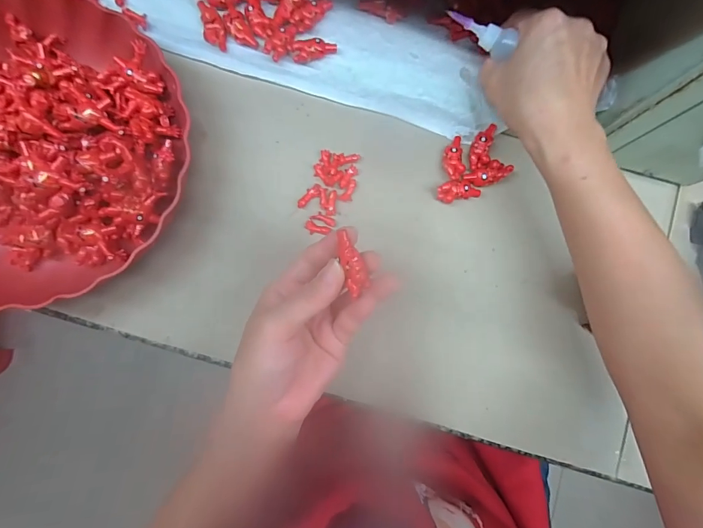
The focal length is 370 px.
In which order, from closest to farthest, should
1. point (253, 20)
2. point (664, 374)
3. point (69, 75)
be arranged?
point (664, 374) < point (69, 75) < point (253, 20)

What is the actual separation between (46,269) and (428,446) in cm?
36.2

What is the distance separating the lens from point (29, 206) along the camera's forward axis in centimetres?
28.7

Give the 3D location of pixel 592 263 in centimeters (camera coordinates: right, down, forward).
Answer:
(16.8, 0.0, 26.0)

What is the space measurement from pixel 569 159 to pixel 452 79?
0.455 ft

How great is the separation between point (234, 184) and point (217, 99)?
0.08 metres

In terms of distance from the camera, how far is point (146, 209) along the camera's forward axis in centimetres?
30.0

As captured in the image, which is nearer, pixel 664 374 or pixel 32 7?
pixel 664 374

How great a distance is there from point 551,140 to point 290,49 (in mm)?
224

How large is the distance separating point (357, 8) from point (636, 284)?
31.4 cm

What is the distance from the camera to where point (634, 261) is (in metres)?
0.24

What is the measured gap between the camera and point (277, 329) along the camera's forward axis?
0.22 m

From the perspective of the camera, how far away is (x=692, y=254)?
34.4 centimetres

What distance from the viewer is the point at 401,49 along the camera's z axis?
1.090ft

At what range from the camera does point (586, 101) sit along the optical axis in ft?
0.84

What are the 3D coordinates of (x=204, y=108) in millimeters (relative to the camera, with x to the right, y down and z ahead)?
(-132, -140, 336)

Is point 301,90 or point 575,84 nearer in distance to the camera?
point 575,84

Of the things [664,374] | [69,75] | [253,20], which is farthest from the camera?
[253,20]

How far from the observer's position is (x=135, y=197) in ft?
0.98

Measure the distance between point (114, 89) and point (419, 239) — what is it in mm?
286

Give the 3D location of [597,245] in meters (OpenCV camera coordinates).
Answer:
(0.168, -0.013, 0.254)

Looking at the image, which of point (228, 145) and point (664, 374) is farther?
point (228, 145)

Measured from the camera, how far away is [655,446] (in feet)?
0.79
